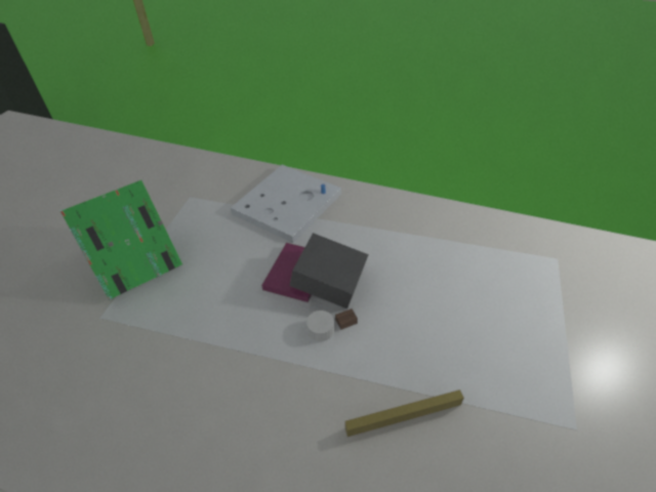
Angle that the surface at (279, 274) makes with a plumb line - 90°
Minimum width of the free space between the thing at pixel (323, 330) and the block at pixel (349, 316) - 0.6 cm
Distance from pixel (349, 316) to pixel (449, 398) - 15.2 cm
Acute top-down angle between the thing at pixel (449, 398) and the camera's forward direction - 76°
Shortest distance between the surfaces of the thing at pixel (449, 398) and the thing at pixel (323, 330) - 10.9 cm
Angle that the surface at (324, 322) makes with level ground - 0°
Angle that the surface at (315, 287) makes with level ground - 90°
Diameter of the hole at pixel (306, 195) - 2.6 cm
